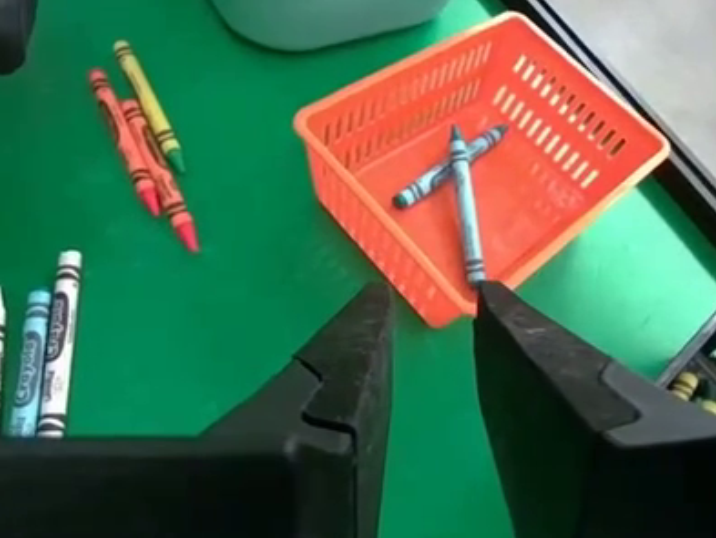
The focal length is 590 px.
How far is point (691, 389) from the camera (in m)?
0.275
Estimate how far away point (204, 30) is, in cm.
34.3
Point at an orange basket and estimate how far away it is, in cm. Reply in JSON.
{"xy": [574, 117], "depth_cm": 31.8}
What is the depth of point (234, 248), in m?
0.273
